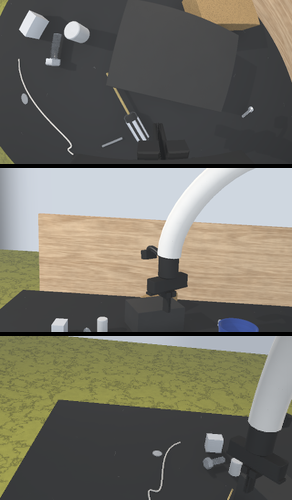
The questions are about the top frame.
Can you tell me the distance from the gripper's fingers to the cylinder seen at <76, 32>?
0.161 m.
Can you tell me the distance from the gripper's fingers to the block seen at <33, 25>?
0.255 m.
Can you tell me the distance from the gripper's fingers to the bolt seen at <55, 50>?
0.196 m.
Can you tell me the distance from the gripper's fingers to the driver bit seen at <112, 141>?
0.120 m.
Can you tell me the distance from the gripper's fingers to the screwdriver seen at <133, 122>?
0.066 m.
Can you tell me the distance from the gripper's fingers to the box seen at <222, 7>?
0.180 m.
